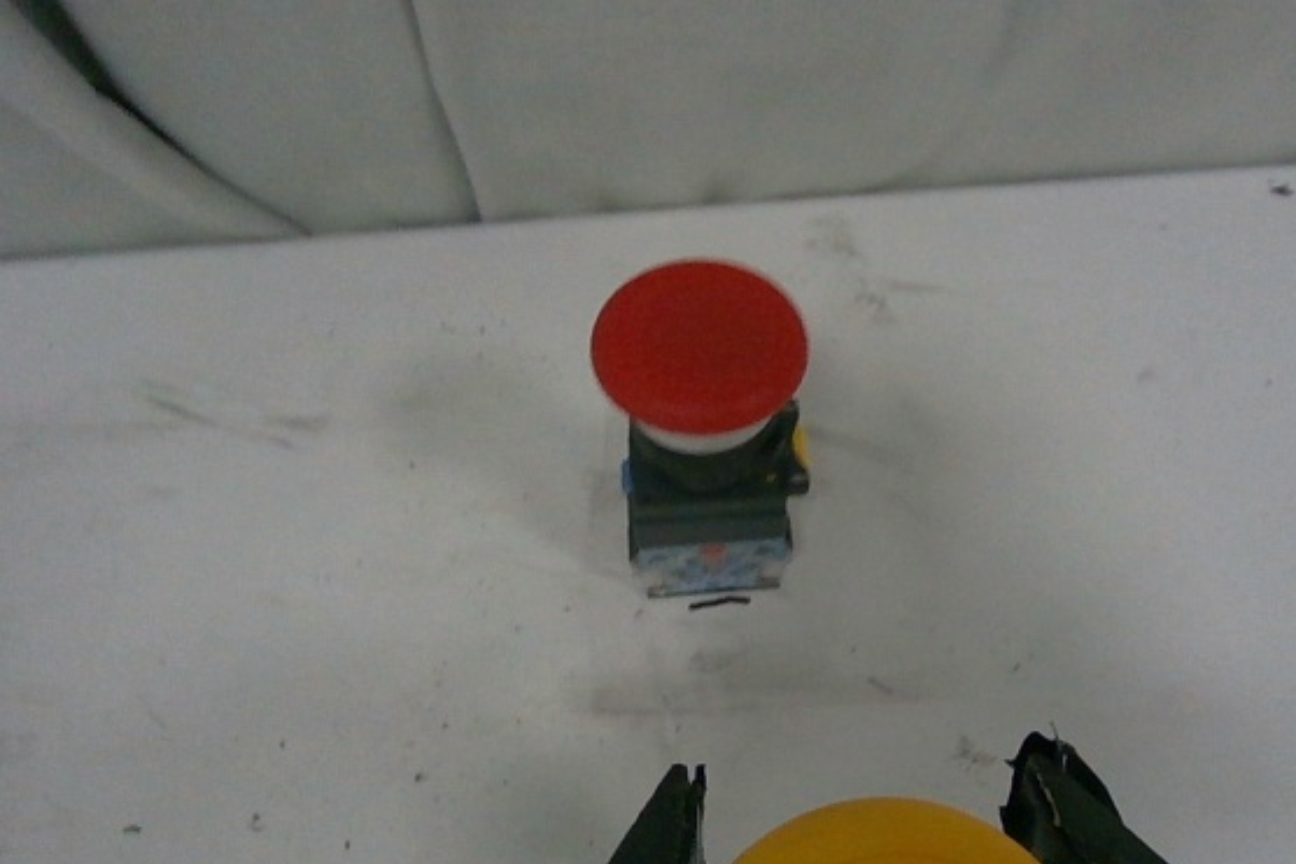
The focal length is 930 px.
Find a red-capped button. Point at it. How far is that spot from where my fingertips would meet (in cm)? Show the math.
Where the fingertips would meet: pixel (820, 778), depth ≈ 10.0 cm
Red-capped button: pixel (695, 338), depth ≈ 16.6 cm
Ahead = object depth - fingertip depth = 16.6 - 10.0 = 6.6 cm
Right of the fingertips ≈ -1.7 cm
Down from the fingertips ≈ -6.4 cm
Distance = √(ahead² + right² + down²) = √(6.6² + (-1.7)² + (-6.4)²) = 9.3 cm
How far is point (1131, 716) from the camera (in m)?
0.212
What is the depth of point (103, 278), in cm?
27.0
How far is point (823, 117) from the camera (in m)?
0.251
